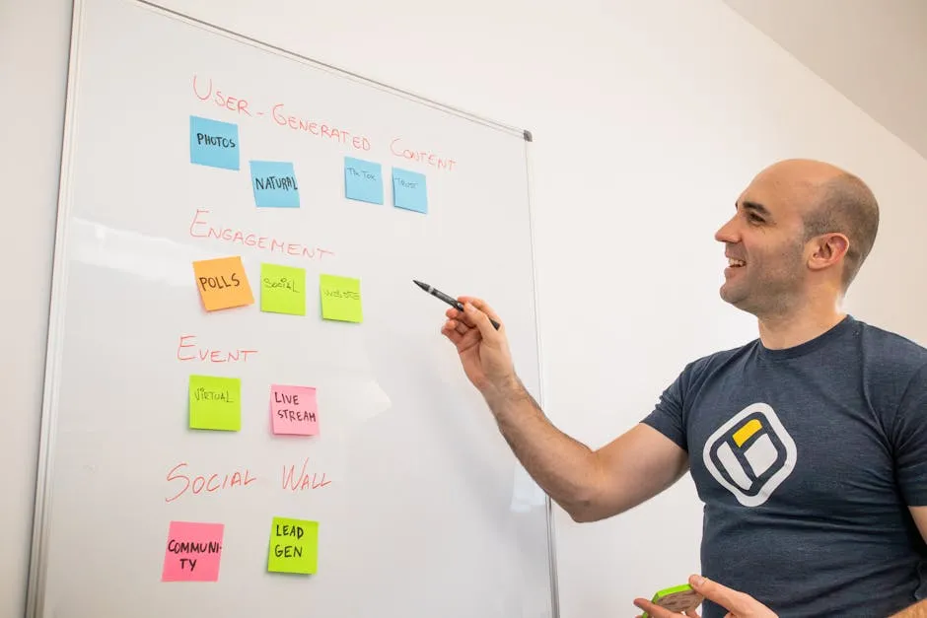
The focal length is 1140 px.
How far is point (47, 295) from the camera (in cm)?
150.5
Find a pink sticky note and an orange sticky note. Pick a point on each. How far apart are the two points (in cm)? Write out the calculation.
Pink sticky note: at (192, 552), depth ≈ 153.8 cm
Orange sticky note: at (222, 283), depth ≈ 163.3 cm
Offset across the image ≈ 36.7 cm
Depth offset = 163.3 - 153.8 = 9.5 cm
Straight-line distance = √(offset across the image² + depth offset²) = √(36.7² + 9.5²) = 37.9 cm
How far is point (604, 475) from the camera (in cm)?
181.6
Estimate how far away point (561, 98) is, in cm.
220.3
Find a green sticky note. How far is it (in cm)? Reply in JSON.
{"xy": [215, 402], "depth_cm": 159.2}
